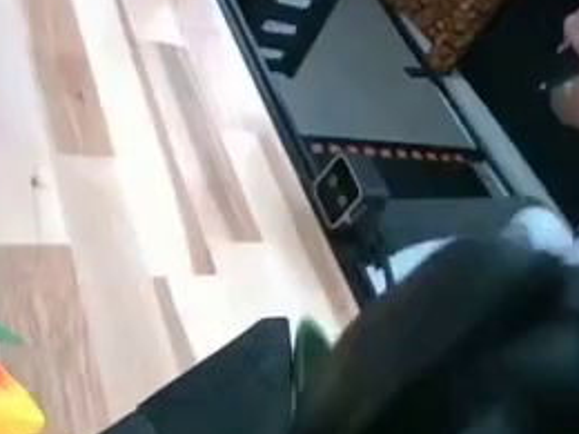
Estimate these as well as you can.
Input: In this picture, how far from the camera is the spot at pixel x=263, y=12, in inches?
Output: Approximately 35.8 inches.
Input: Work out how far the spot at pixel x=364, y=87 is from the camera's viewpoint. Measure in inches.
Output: 96.7 inches or so.
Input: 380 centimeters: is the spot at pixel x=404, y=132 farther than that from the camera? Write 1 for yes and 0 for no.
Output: 0
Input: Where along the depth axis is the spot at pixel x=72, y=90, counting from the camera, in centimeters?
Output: Depth: 53.0 centimeters.
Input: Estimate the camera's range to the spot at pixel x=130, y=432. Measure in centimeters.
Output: The spot at pixel x=130, y=432 sits about 7.2 centimeters away.
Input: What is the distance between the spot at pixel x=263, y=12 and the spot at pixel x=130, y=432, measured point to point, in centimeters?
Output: It's about 88.3 centimeters.
